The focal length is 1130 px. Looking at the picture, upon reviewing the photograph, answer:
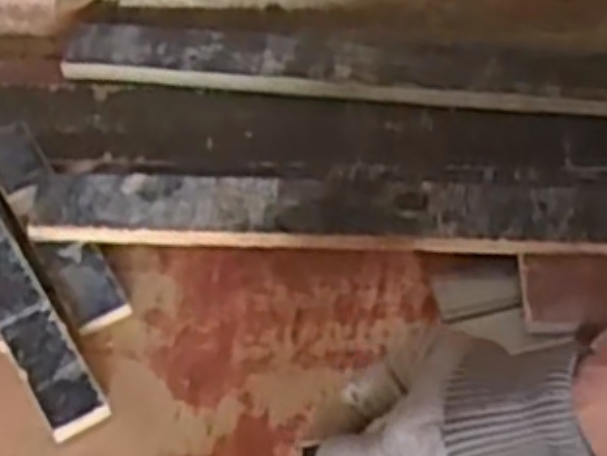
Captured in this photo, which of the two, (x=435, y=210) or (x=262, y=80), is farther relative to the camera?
(x=262, y=80)

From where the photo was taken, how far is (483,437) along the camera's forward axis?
0.46 metres

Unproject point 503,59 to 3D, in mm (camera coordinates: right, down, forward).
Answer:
(138, -117, 774)

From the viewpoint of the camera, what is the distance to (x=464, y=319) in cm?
66.6

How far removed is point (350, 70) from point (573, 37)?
19.5cm

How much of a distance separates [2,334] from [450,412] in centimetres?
29.1

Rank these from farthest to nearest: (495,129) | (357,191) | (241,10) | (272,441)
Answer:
1. (241,10)
2. (495,129)
3. (357,191)
4. (272,441)

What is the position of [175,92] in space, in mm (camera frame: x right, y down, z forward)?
(-89, -95, 788)

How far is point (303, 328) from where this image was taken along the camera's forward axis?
0.67 m

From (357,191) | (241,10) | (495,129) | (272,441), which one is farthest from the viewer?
(241,10)

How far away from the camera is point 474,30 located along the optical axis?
0.86 m

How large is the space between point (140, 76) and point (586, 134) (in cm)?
30.9

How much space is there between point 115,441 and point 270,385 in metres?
0.09

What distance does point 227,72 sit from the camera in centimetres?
77.9

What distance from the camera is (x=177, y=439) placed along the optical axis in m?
0.63

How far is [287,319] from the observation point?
678 mm

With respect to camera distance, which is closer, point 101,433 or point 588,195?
point 101,433

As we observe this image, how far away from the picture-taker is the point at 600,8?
0.83 metres

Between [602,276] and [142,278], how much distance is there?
27.8 cm

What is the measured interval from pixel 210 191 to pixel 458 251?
0.504 feet

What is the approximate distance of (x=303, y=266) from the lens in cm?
69.5

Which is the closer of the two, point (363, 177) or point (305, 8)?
point (363, 177)

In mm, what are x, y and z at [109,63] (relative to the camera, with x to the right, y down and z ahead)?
(-133, -114, 781)
